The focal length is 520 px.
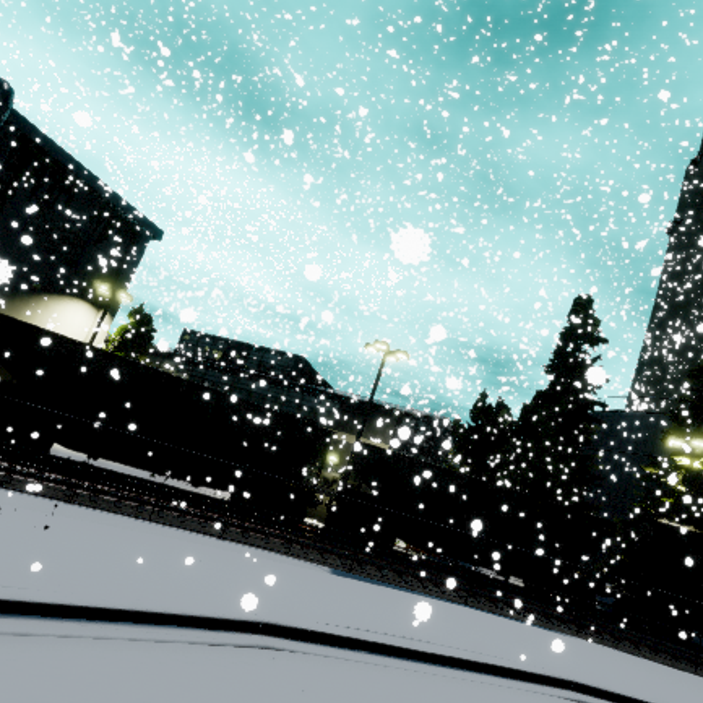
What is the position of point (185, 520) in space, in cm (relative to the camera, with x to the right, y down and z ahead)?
(-486, 521, 1611)

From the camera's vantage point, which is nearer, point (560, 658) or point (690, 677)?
point (560, 658)

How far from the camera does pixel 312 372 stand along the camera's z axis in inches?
1597

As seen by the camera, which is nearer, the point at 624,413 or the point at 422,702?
the point at 422,702

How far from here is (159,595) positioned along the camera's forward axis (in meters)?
7.93

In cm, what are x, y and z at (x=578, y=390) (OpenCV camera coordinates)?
(1522, 273, 3269)

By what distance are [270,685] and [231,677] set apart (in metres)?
0.49

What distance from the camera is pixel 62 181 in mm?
34540

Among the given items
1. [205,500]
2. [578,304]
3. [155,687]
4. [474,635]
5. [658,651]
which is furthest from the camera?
[578,304]

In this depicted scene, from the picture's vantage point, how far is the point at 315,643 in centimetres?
824

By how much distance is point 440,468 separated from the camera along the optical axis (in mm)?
21887

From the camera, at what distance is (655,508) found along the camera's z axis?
86.1 feet

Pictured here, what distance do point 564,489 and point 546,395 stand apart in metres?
6.28

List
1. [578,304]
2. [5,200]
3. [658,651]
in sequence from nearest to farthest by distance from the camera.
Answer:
[658,651] < [5,200] < [578,304]

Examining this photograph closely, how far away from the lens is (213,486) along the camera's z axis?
20293 mm

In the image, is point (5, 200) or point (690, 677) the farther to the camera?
point (5, 200)

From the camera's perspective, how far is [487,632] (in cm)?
1184

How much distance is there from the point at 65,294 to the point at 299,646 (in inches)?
1324

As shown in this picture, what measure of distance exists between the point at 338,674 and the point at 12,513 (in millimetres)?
7157

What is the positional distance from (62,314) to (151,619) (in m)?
33.0

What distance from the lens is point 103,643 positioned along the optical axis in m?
6.34

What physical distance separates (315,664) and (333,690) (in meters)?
0.84

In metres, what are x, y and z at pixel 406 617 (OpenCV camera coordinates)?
(1.26, 5.95, 10.98)
